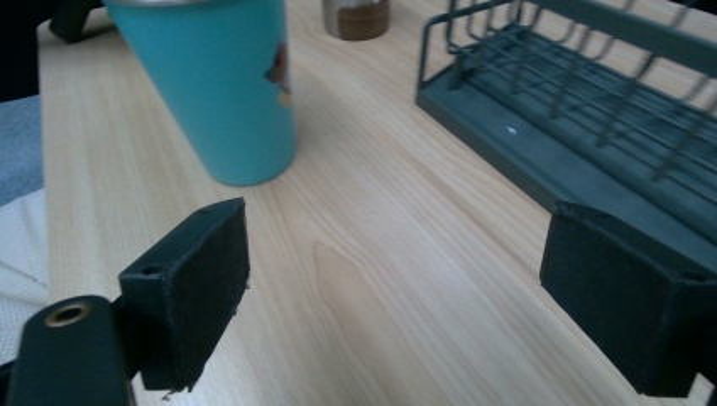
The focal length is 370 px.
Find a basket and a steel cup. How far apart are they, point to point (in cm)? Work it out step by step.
Basket: at (577, 110), depth ≈ 22.5 cm
Steel cup: at (355, 19), depth ≈ 33.7 cm
Offset across the image ≈ 17.7 cm
Depth offset = 33.7 - 22.5 = 11.2 cm
Distance = sqrt(offset across the image^2 + depth offset^2) = sqrt(17.7^2 + 11.2^2) = 20.9 cm
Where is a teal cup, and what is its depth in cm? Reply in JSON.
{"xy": [225, 87], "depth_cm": 17.1}
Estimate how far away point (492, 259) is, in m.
0.19
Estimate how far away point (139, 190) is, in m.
0.23
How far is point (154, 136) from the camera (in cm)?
26.1
